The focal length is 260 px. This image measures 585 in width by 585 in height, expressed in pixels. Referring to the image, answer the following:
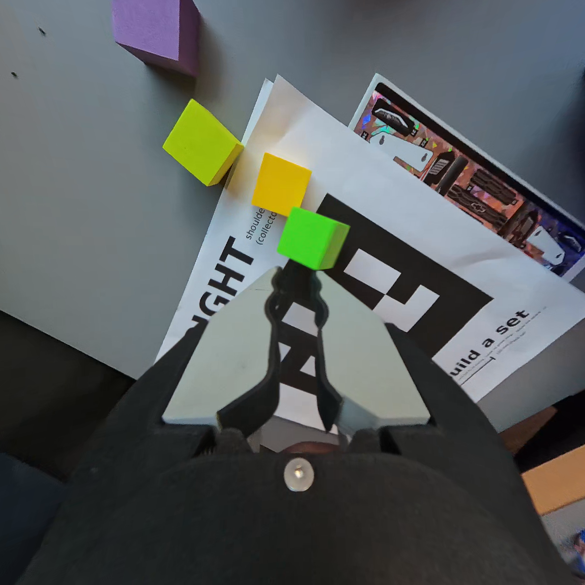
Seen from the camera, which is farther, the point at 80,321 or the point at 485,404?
the point at 485,404

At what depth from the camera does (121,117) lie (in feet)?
0.459

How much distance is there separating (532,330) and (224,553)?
0.886ft

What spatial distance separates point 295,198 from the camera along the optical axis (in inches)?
5.40

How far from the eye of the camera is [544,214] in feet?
0.557

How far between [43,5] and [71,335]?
0.187 meters

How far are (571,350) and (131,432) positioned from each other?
0.329 meters

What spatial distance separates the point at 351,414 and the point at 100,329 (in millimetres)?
206

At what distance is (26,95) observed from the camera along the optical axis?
134 mm

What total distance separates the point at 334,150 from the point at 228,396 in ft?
0.465

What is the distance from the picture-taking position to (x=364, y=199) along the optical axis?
0.162 meters

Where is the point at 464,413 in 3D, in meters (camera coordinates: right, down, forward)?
(0.044, 0.031, 0.064)

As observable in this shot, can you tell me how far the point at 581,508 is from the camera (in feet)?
0.697

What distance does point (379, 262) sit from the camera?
181 mm

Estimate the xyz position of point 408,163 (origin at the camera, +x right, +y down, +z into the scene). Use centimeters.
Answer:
(6.9, -7.7, 15.4)

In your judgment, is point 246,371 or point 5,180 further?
point 5,180

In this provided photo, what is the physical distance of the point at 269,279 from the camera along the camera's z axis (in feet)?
0.403

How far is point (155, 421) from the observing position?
0.206 feet

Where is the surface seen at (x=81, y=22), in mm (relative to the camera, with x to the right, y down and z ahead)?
(-97, -124, 123)

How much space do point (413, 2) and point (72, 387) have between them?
0.319 m

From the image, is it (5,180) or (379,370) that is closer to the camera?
(379,370)

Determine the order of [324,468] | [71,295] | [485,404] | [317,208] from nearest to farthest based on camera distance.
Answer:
[324,468]
[317,208]
[71,295]
[485,404]

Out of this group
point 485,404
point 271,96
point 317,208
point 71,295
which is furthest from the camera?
point 485,404
